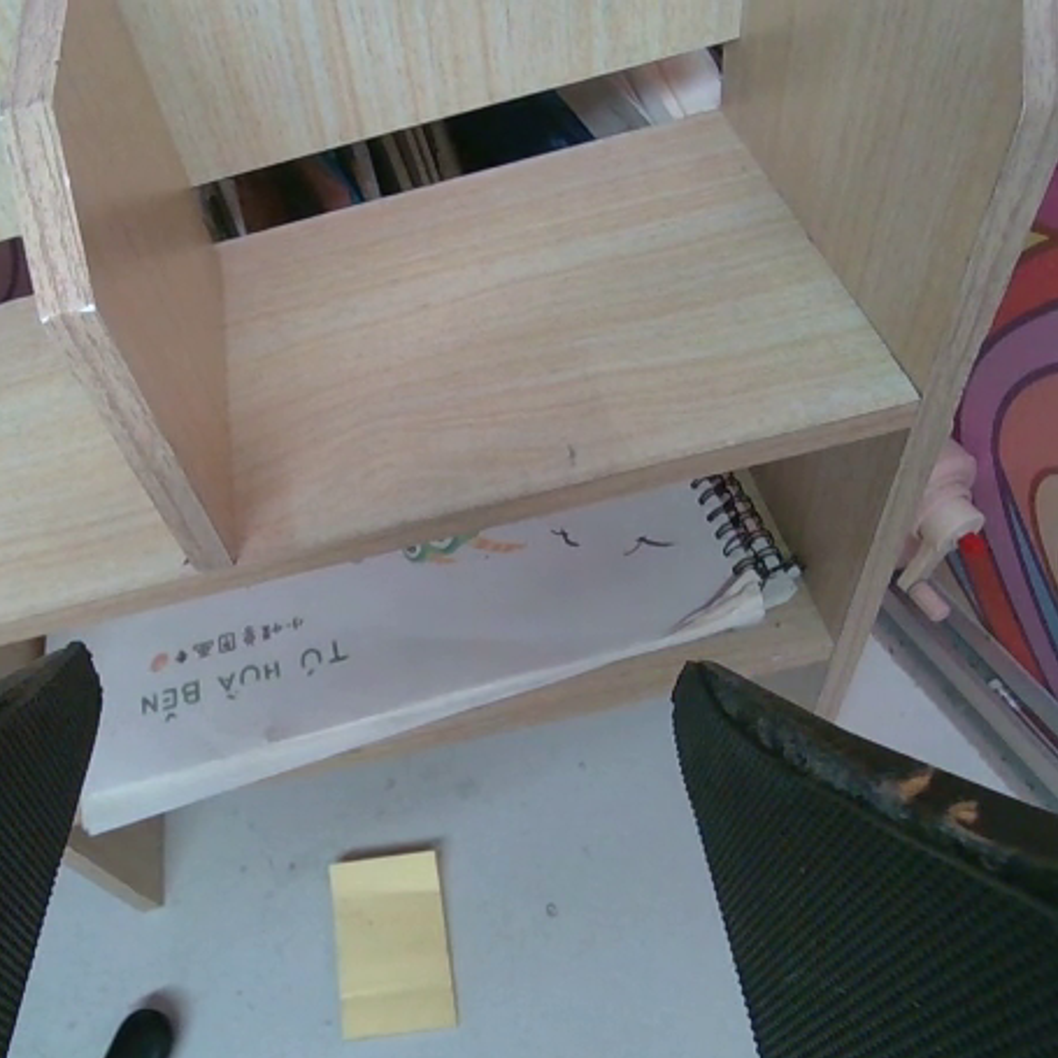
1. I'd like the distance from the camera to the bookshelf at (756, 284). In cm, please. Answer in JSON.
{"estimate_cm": 26}
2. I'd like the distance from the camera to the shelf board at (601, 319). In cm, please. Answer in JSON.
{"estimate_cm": 27}
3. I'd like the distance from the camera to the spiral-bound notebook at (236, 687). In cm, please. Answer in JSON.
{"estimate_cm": 36}
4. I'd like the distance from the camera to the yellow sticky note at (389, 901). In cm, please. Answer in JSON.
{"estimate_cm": 43}
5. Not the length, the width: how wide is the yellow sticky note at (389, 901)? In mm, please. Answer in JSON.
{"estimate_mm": 50}
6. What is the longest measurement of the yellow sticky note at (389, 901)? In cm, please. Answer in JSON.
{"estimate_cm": 8}
